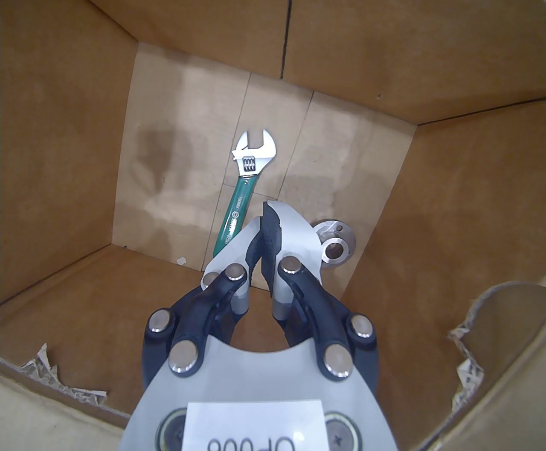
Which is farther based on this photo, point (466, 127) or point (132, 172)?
point (132, 172)

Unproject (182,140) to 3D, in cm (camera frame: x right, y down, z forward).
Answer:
(-8.2, -8.1, 20.5)

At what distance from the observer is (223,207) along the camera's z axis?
0.224m

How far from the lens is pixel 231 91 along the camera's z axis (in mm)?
189

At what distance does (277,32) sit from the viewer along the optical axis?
0.405 feet

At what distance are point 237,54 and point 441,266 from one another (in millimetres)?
220

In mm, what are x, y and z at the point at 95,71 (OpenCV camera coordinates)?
(-141, -127, 161)

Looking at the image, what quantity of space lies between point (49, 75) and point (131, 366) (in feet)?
0.674

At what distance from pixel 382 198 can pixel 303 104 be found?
0.413 feet

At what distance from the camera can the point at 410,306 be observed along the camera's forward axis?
14.5cm

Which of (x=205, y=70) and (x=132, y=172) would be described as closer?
(x=205, y=70)

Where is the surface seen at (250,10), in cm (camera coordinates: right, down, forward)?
(-0.8, -12.2, 11.1)

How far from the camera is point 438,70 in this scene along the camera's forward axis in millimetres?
109

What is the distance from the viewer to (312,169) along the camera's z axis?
207 mm

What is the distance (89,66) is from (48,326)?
0.658 ft

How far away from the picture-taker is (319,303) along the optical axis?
7.4 cm

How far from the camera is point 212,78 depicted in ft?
0.612

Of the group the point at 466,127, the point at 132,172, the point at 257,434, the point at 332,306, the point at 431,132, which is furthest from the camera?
the point at 132,172

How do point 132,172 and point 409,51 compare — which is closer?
point 409,51

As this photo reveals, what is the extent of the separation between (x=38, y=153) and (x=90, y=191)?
0.202ft

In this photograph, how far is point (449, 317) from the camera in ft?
0.373

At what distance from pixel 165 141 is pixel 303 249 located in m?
0.186

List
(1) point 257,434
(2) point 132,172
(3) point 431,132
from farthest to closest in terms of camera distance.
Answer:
(2) point 132,172 > (3) point 431,132 > (1) point 257,434
